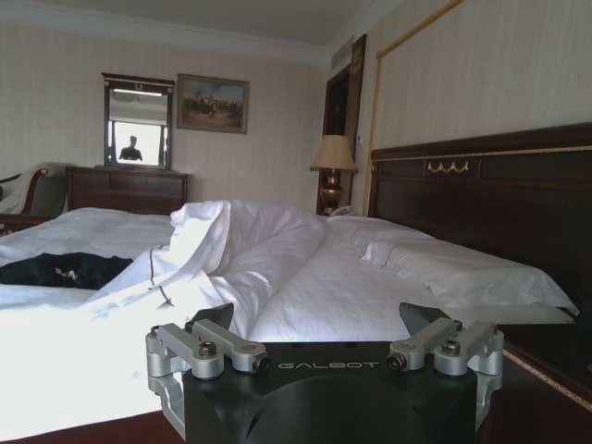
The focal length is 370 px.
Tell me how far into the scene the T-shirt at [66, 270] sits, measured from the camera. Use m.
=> 1.03 m
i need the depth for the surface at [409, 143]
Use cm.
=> 245 cm
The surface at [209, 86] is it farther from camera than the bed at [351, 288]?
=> yep
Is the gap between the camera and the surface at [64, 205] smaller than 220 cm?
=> nope
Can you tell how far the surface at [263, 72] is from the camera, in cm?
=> 428 cm
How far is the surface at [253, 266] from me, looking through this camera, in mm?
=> 1140 mm
